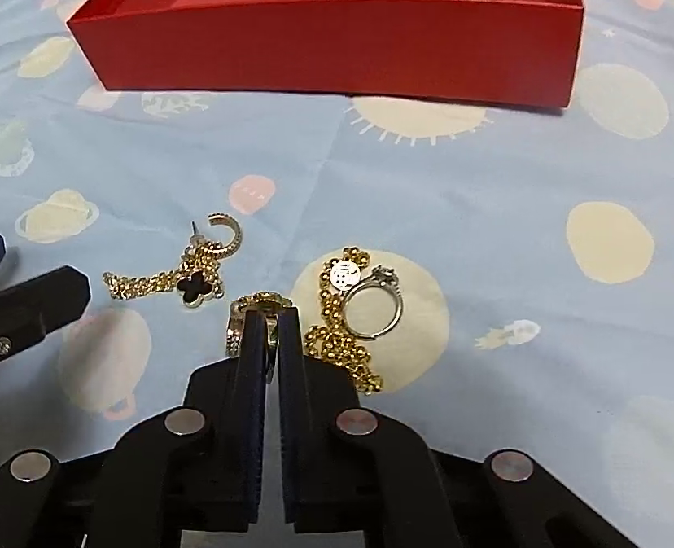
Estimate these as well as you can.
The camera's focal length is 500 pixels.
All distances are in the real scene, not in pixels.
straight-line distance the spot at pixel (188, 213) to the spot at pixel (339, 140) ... 0.068 m
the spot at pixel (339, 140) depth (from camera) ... 0.200 m
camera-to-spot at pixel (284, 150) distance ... 0.201 m
